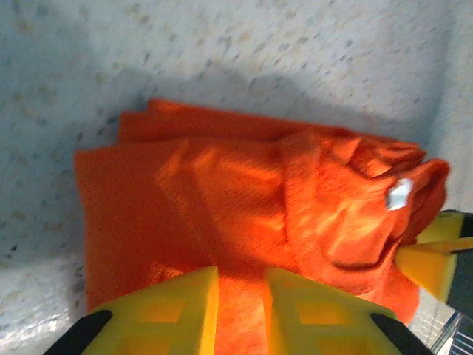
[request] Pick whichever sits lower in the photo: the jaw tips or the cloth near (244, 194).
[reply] The jaw tips.
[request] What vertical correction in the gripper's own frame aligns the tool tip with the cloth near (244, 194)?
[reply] 2.0 cm up.
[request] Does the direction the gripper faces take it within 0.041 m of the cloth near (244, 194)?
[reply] Yes.
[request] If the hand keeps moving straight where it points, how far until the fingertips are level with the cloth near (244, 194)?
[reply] 2.3 cm.
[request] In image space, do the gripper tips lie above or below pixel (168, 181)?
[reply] Below.
